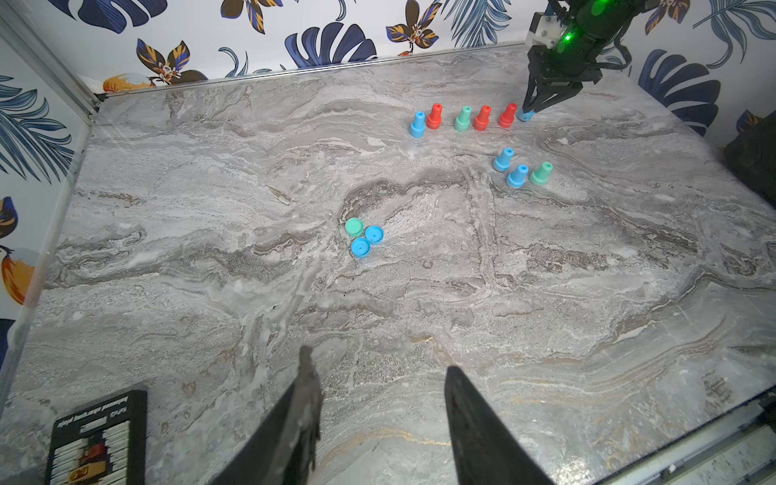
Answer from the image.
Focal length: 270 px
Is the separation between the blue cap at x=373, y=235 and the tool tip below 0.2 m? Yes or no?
No.
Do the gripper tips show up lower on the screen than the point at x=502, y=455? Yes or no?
No.
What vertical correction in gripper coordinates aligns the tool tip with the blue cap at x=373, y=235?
Down by 0.094 m.
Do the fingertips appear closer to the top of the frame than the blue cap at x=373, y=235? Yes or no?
No.
